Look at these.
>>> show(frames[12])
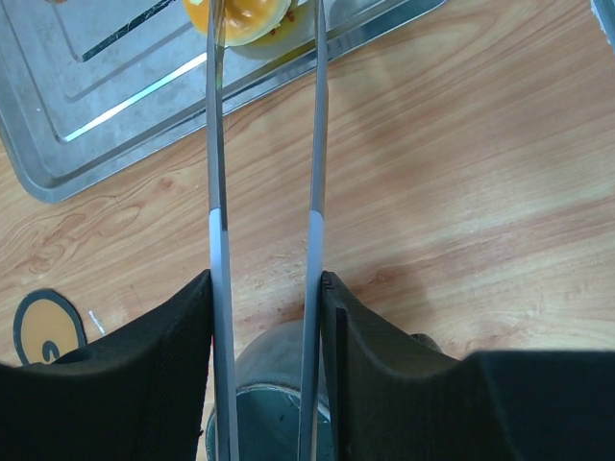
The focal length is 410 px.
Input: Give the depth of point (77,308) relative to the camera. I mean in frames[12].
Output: About 329 millimeters.
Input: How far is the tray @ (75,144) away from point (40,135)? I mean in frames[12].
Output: About 34 millimeters.
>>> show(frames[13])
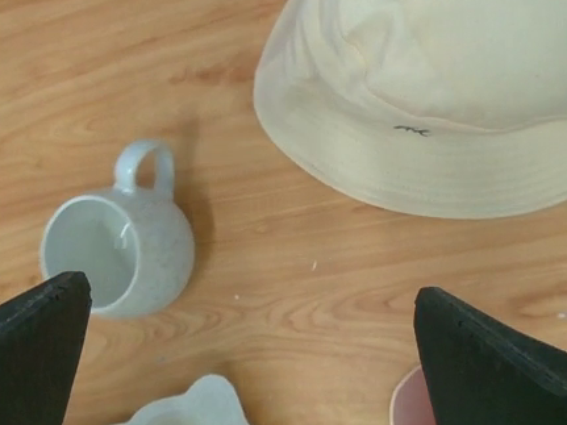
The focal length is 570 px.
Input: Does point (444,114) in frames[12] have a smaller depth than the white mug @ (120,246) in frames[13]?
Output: Yep.
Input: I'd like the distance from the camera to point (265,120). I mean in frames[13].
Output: About 420 millimeters.
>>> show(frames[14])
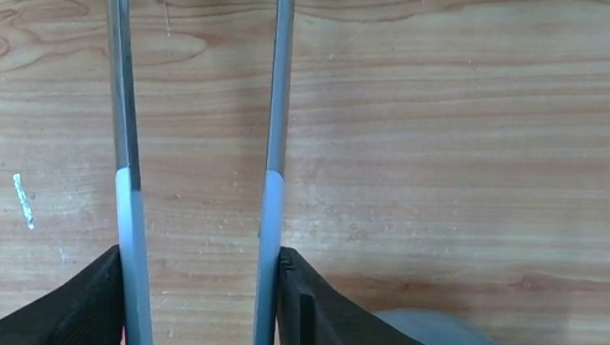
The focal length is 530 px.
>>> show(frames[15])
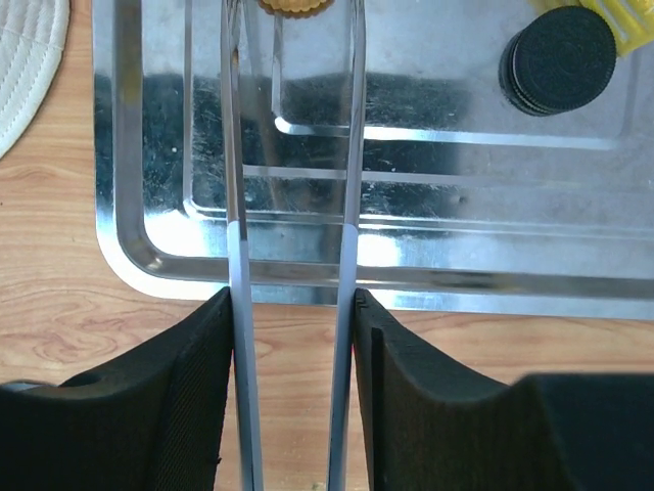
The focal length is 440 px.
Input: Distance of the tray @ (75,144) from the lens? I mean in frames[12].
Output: About 302 millimeters.
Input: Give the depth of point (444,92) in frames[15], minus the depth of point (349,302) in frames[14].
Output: 116 millimeters.
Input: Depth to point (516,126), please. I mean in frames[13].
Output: About 293 millimeters.
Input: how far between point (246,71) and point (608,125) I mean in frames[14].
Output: About 155 millimeters.
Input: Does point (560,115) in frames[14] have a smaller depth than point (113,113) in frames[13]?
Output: Yep.
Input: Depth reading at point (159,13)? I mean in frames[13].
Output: About 454 millimeters.
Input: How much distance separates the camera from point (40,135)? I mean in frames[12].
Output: About 309 millimeters.
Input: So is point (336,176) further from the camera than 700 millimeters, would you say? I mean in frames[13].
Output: Nope.
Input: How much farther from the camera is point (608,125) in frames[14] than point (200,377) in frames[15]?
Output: 143 millimeters.
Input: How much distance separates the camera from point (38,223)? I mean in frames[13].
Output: About 478 millimeters.
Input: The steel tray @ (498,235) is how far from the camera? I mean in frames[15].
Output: About 229 millimeters.
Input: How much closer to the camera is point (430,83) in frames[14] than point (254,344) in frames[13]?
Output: 189 millimeters.
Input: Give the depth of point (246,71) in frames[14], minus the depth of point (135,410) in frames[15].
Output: 158 millimeters.
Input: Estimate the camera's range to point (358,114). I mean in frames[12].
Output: About 242 millimeters.
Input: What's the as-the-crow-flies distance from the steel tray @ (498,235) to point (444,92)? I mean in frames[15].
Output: About 78 millimeters.
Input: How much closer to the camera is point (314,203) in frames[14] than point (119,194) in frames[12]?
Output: 63 millimeters.
